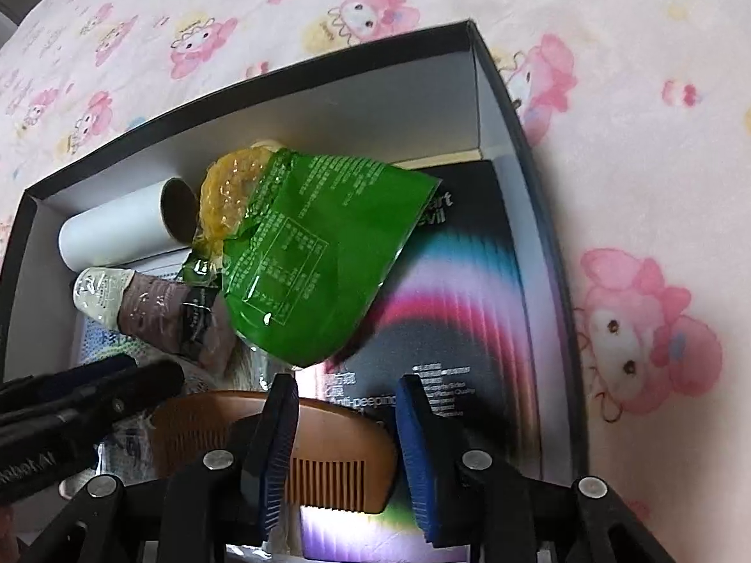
Picture-wise, is the green packet up or down from the wooden comb? up
Would you say the green packet is wider than 10 cm? (yes/no) no
